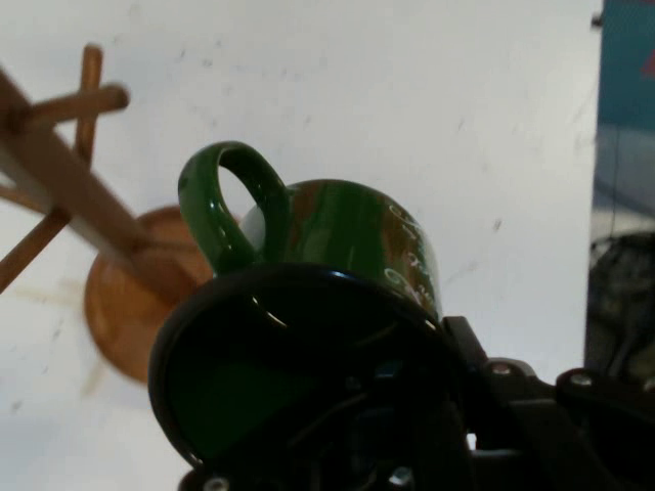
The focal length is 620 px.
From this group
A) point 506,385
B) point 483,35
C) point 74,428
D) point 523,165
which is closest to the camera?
point 506,385

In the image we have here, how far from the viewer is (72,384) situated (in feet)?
1.56

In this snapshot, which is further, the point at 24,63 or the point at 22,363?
the point at 24,63

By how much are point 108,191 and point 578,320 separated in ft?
1.12

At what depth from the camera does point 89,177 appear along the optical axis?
287mm

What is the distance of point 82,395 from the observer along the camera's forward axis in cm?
47.2

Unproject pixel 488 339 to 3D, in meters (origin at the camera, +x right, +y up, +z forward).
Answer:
(0.119, -0.070, 0.460)

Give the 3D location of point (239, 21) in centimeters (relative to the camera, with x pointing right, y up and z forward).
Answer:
(-8.2, 20.8, 57.9)

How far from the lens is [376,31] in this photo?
0.56 metres

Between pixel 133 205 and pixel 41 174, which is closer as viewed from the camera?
pixel 41 174

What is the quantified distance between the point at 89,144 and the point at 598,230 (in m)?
0.99

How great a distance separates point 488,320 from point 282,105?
0.25m

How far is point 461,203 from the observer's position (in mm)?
499

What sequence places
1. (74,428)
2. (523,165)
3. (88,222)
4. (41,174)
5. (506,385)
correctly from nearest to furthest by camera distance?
(506,385) → (41,174) → (88,222) → (74,428) → (523,165)

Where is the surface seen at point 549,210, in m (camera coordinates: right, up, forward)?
(0.174, 0.027, 0.491)

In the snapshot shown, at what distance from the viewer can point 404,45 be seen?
1.822 ft

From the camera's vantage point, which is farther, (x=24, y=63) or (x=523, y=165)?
(x=24, y=63)

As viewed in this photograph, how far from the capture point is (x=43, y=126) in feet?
0.75

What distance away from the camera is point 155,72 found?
567 millimetres

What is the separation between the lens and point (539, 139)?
1.683 ft

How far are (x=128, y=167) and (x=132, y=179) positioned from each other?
1.3 cm

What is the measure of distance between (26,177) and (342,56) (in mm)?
361

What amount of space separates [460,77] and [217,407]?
0.43 m
